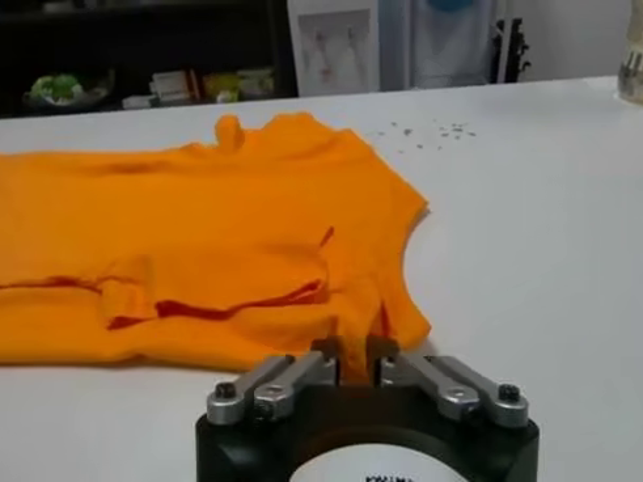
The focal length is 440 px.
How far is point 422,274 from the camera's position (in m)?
0.289

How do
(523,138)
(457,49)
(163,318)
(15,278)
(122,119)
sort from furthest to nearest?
(457,49) → (122,119) → (523,138) → (15,278) → (163,318)

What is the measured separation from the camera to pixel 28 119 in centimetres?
68.6

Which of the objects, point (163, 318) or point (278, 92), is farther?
point (278, 92)

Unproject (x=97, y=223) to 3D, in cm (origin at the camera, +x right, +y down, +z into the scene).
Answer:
(-19.9, -1.6, 38.9)

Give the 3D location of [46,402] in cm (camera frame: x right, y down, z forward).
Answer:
(-14.8, 8.7, 23.5)

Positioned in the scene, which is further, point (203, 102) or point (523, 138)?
point (203, 102)

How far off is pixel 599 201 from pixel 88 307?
15.22 inches

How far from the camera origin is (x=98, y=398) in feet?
0.765

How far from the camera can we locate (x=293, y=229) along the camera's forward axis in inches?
13.49

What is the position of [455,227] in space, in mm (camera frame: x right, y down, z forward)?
(102, -10, 329)

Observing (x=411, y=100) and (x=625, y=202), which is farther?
(x=411, y=100)

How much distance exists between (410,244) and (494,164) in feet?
0.498

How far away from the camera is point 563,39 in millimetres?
1673

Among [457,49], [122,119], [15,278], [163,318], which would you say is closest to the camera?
[163,318]

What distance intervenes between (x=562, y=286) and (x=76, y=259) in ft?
1.151

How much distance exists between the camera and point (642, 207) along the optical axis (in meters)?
0.324

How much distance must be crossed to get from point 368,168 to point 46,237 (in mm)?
292

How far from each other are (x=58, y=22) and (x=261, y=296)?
6.976ft

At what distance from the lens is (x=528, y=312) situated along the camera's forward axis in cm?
25.0

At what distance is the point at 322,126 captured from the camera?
0.507 metres

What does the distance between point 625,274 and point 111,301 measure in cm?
33.0

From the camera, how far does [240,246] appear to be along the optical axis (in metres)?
0.318
